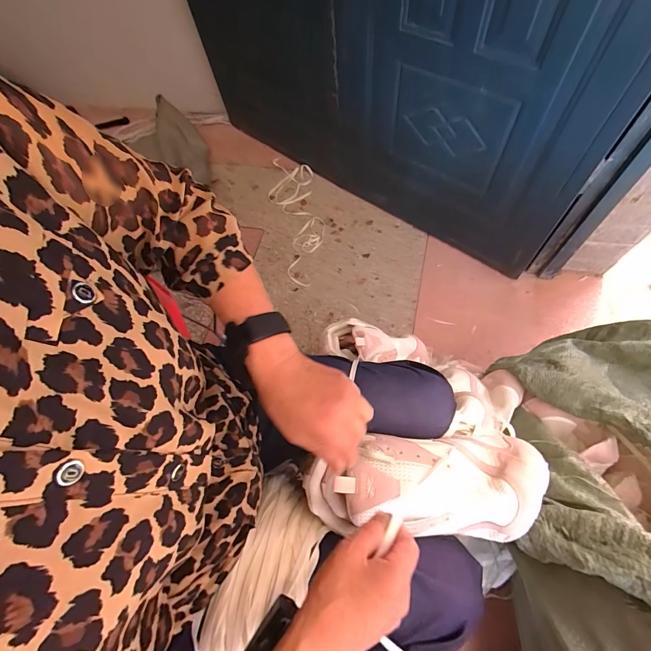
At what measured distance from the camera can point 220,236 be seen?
320 mm

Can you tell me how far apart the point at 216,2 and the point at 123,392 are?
130.9 centimetres

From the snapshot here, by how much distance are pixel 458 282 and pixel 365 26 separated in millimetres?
673

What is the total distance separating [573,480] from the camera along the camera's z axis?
47.6cm

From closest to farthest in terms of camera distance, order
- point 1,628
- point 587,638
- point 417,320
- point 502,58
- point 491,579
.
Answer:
point 1,628 < point 587,638 < point 491,579 < point 502,58 < point 417,320

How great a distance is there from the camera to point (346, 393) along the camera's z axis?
12.27 inches

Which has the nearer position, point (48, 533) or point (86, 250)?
point (48, 533)

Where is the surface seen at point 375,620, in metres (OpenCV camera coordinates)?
(0.036, 0.210, 0.249)

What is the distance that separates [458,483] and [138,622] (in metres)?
0.30

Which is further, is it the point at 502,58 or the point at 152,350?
the point at 502,58

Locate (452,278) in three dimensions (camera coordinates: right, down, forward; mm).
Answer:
(377, -141, 1035)

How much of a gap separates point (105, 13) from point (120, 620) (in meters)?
1.77

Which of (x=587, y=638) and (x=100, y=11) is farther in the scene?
(x=100, y=11)

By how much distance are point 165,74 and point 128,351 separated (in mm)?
1618

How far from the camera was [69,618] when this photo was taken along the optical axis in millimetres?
167

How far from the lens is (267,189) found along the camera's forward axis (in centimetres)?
128.2

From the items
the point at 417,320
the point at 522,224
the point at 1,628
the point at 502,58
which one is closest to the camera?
the point at 1,628

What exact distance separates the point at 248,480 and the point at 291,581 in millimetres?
110

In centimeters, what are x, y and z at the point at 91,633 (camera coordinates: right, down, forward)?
(-11.9, 15.6, 17.6)

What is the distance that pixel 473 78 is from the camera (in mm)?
684

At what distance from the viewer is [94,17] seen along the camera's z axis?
4.080 ft

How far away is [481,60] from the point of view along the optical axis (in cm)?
64.3

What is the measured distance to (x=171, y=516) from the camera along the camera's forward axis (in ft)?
0.75
